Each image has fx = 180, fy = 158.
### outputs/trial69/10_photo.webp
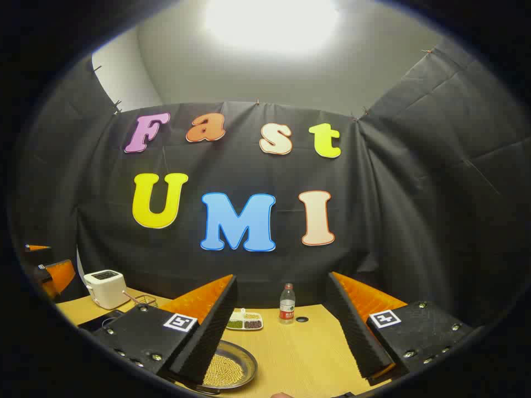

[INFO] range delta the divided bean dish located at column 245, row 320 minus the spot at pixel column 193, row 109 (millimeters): -409
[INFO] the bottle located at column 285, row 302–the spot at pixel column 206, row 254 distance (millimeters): 432
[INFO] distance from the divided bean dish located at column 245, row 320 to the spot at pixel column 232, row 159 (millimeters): 863
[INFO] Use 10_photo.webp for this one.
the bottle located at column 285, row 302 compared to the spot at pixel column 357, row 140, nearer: bottle located at column 285, row 302
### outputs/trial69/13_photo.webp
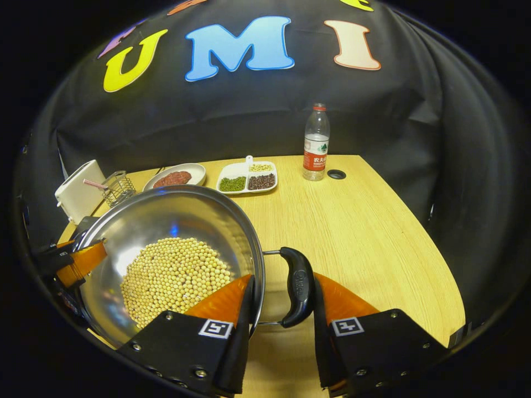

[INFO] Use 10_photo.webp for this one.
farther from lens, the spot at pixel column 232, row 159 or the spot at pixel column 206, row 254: spot at pixel column 232, row 159
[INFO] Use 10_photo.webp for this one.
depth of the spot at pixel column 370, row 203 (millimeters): 795
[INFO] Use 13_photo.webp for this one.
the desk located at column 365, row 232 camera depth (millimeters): 294
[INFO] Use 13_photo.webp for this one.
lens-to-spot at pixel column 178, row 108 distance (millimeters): 474
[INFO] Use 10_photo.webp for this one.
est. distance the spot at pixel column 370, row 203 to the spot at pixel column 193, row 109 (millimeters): 1260
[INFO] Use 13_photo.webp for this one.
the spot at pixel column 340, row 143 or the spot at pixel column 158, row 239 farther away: spot at pixel column 340, row 143
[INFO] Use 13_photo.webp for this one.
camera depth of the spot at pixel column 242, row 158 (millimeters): 603
